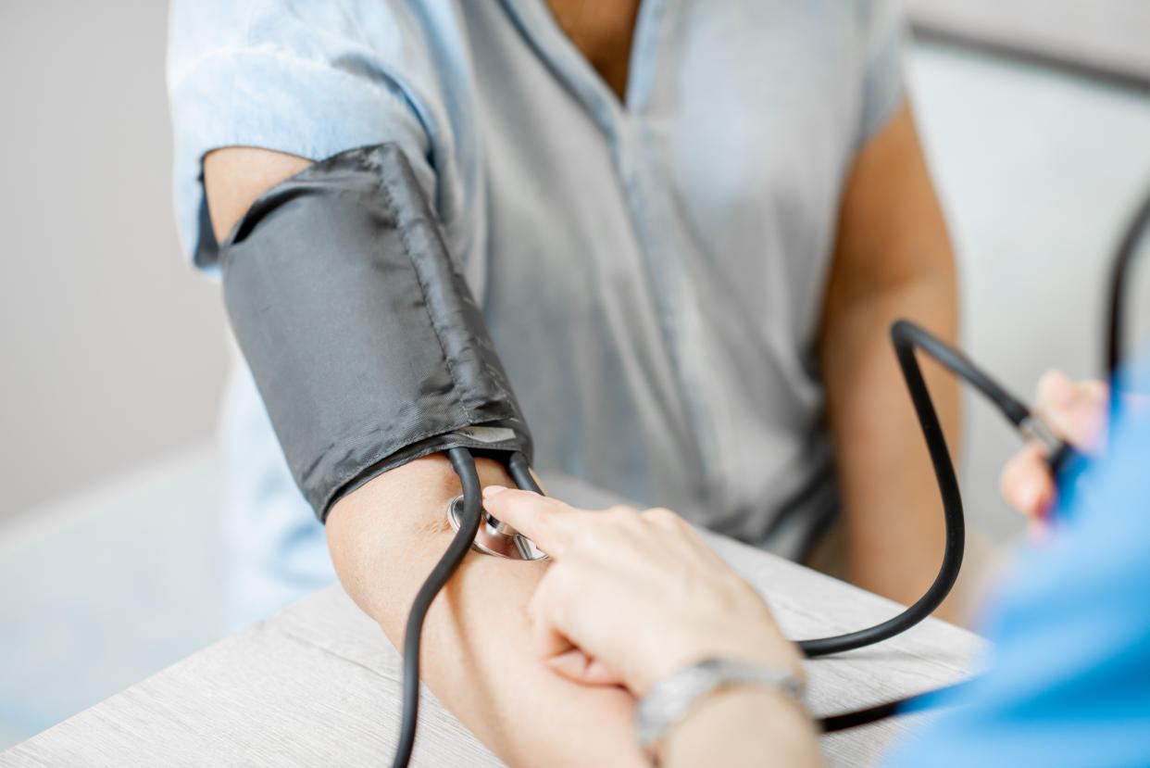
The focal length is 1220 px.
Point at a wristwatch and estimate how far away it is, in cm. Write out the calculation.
Position in the image: (698, 687)
Edges: (635, 714), (793, 673)
Span in pixels = sqrt((793 - 635)**2 + (714 - 673)**2) = 163 px
Physical span ~ 5.5 cm
Distance from the camera = focal length * physical span / span in pixels = 1220 * 5.5 / 163 = 41.2 cm
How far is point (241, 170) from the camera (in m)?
0.584
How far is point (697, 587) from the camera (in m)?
0.439
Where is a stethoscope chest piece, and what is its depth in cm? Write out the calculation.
Position in the image: (495, 535)
Edges: (447, 510), (543, 559)
Span in pixels = sqrt((543 - 447)**2 + (559 - 510)**2) = 108 px
Physical span ~ 4.6 cm
Distance from the camera = focal length * physical span / span in pixels = 1220 * 4.6 / 108 = 52.0 cm
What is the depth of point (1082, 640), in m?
0.339
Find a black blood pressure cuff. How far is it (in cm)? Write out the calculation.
Position in the image: (361, 327)
Edges: (299, 175), (413, 459)
Span in pixels = sqrt((413 - 299)**2 + (459 - 175)**2) = 306 px
Physical span ~ 13.7 cm
Distance from the camera = focal length * physical span / span in pixels = 1220 * 13.7 / 306 = 54.6 cm
